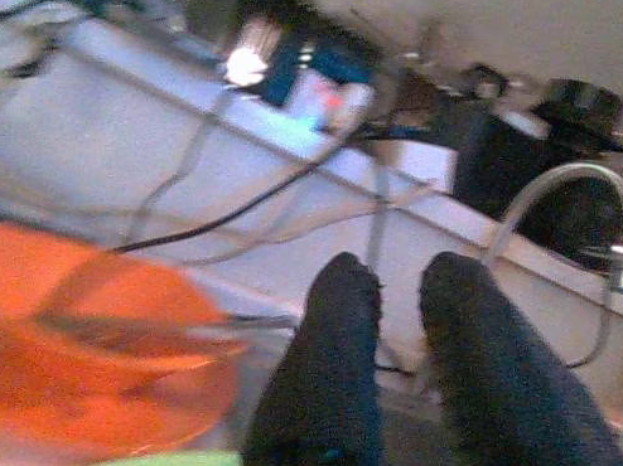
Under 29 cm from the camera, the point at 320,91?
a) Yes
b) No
b
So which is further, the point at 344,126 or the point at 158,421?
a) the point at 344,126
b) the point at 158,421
a
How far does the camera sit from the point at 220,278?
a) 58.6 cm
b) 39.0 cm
a
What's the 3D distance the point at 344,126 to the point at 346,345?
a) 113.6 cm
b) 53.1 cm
b
